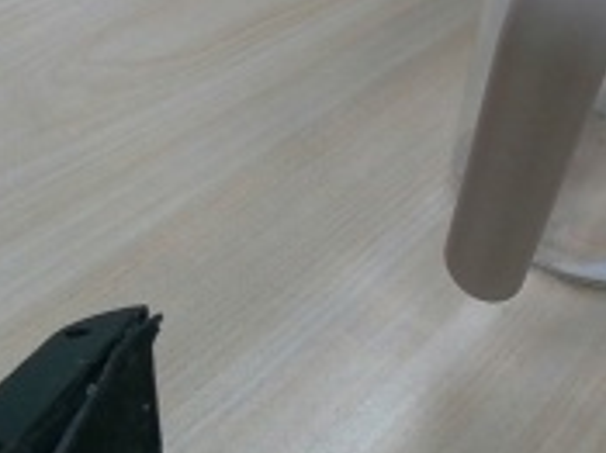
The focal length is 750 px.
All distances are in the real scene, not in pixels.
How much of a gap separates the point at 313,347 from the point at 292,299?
1.5cm

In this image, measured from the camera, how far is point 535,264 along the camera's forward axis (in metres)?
0.19

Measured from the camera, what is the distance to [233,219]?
0.649ft

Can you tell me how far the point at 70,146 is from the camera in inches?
8.52

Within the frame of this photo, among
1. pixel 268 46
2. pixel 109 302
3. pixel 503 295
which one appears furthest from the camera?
pixel 268 46

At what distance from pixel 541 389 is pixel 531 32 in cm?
8.4

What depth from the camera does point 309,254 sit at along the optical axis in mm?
190

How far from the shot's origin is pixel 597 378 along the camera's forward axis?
0.540ft

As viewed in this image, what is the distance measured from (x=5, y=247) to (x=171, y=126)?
59mm

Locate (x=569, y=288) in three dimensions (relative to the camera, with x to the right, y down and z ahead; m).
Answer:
(0.067, 0.016, 0.183)

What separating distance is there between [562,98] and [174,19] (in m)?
0.17

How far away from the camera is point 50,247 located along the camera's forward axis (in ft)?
0.63

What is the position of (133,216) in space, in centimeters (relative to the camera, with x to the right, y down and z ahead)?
(-4.3, -0.2, 19.8)

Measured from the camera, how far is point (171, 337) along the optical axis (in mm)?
172

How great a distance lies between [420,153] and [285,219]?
47mm

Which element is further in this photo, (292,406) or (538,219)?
(292,406)

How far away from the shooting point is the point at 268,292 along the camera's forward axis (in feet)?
0.59

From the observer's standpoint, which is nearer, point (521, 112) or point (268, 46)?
point (521, 112)

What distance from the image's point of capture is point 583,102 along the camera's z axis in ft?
0.39

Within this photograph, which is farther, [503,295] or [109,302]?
[109,302]

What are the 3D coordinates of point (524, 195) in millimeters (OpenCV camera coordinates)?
(39, -5, 131)

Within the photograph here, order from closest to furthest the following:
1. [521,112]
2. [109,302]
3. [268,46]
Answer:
[521,112] < [109,302] < [268,46]

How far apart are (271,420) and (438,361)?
0.04 meters
